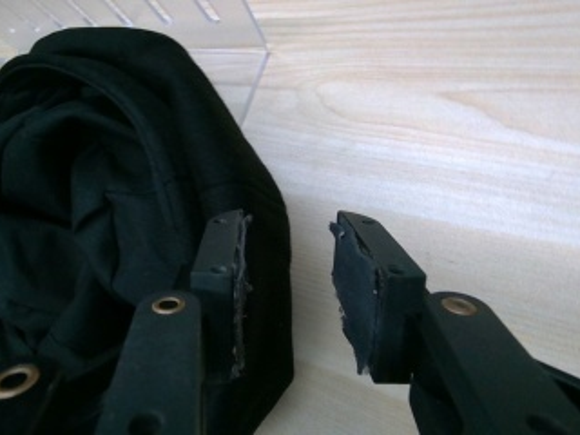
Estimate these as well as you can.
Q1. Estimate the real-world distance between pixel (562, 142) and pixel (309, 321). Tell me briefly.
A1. Just about 0.143 meters.

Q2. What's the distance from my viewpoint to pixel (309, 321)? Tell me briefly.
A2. Its depth is about 0.195 meters.

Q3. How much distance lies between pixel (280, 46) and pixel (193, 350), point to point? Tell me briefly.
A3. About 0.244 meters apart.

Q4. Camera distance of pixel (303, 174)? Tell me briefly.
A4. Close to 0.223 meters.

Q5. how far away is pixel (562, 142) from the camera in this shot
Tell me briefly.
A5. 0.189 meters, roughly.

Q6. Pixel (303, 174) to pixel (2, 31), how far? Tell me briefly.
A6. My estimate is 0.339 meters.

